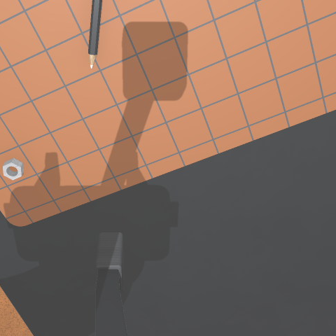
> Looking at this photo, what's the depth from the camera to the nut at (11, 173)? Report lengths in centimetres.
43.5 centimetres
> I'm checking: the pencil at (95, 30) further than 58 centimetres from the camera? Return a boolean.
false
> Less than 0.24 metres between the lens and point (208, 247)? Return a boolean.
false
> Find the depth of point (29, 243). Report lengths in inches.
19.3 inches
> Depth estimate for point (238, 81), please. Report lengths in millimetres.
412 millimetres
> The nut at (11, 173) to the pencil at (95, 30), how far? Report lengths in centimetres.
18.0 centimetres
